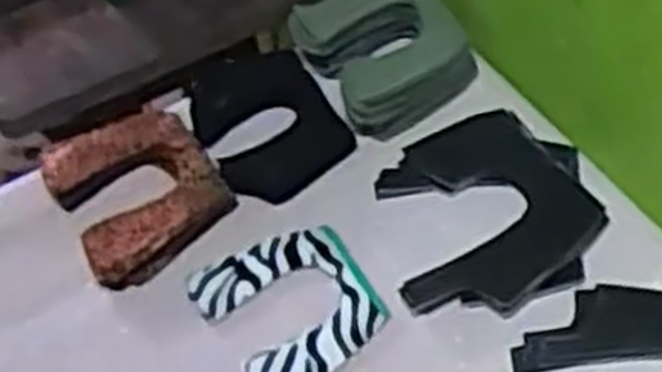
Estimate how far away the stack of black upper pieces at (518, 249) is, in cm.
98.1
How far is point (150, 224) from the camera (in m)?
0.990
